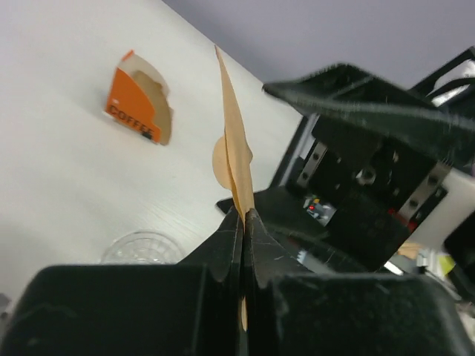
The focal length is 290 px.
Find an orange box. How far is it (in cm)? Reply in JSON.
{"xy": [137, 104], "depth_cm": 55.4}
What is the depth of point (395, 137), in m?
0.164
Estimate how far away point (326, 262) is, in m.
0.214
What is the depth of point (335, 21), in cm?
70.3
